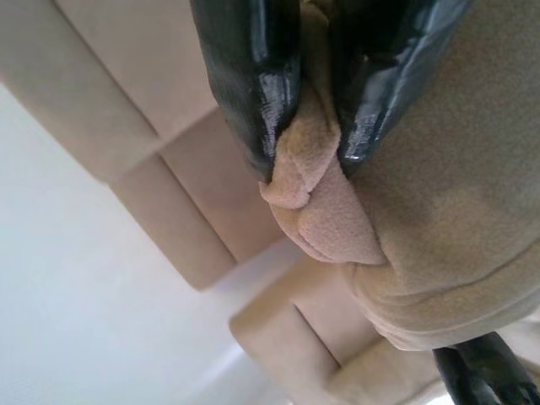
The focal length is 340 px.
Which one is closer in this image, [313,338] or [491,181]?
[491,181]

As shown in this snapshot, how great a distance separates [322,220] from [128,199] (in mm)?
853

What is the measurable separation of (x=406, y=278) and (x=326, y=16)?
8.5 centimetres

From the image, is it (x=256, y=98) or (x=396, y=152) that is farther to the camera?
(x=396, y=152)

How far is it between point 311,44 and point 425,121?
1.74 inches

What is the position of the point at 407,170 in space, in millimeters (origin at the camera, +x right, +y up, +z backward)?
(41, 8, -101)

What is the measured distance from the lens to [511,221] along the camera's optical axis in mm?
104

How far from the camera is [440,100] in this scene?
3.55 inches

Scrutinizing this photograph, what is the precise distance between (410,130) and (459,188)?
0.084 ft

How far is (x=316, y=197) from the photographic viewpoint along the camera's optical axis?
82mm

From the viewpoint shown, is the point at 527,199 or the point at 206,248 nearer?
the point at 527,199

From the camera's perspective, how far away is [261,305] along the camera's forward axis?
0.868 m

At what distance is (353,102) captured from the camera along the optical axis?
0.065 m

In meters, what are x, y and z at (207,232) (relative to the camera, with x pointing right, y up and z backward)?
(-0.174, -0.094, -0.946)

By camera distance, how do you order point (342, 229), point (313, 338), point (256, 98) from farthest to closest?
point (313, 338)
point (342, 229)
point (256, 98)

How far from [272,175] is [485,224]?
0.238 feet

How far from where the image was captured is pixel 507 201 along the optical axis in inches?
4.00

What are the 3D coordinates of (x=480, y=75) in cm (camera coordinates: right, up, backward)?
(5.4, 3.1, -8.7)

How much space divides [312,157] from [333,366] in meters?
0.985

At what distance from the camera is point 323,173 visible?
0.244ft

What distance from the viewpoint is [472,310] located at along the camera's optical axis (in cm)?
12.1

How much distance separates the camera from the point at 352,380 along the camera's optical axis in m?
0.906

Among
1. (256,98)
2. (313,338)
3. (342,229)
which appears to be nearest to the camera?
(256,98)
